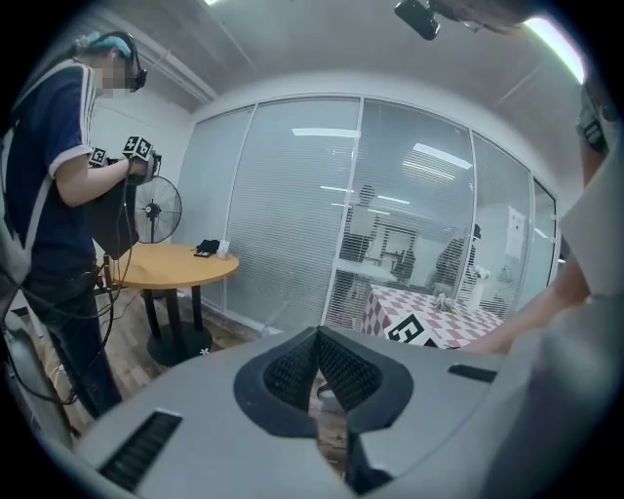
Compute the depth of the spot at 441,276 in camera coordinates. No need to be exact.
957 millimetres.
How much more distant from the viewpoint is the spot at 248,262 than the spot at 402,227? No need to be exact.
291 millimetres.
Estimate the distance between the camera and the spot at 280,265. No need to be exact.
1225 millimetres.
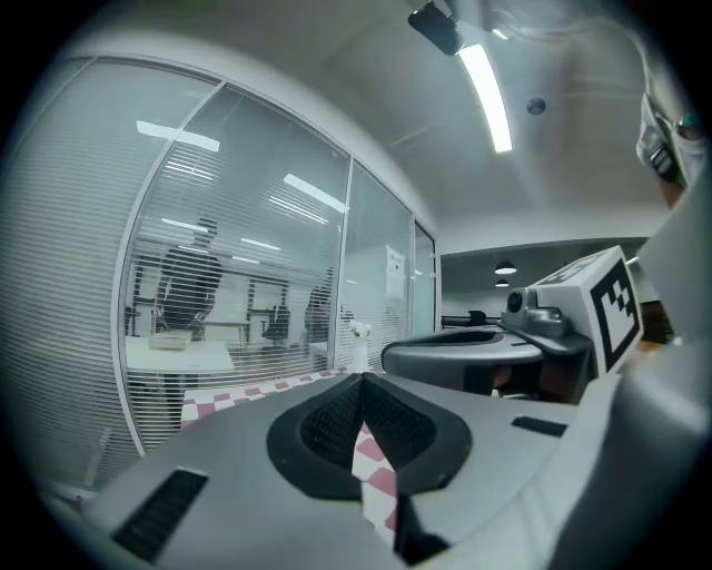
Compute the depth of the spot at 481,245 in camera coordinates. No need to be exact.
2208 millimetres.
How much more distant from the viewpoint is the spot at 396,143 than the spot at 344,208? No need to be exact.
443 millimetres.
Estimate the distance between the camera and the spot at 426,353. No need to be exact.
102 millimetres.
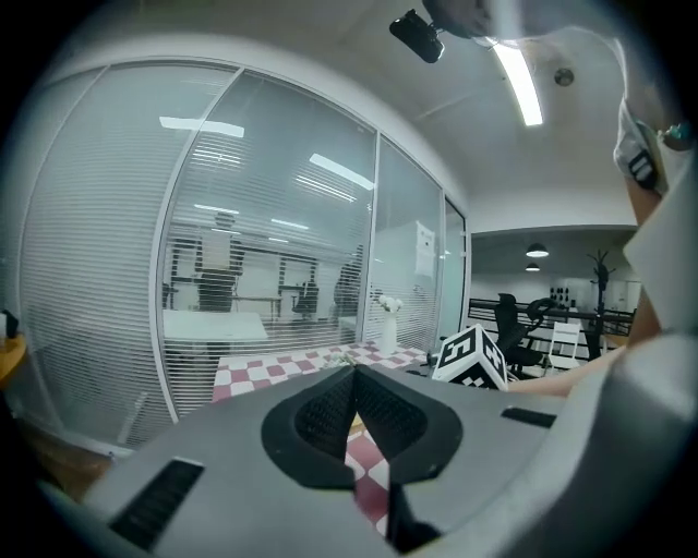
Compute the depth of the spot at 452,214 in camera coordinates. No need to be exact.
1897 millimetres.
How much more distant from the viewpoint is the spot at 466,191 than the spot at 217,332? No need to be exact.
1589 millimetres.
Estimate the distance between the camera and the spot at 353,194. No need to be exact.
955 millimetres.
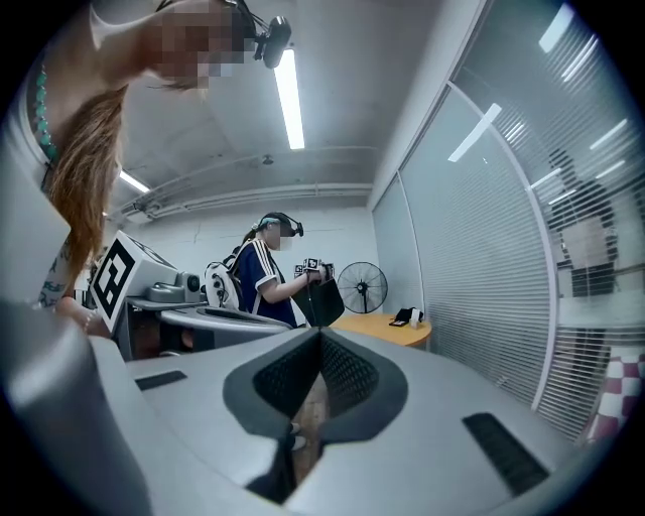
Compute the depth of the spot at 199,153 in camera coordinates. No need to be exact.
2206 millimetres.
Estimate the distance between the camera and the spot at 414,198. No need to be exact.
1341 millimetres.
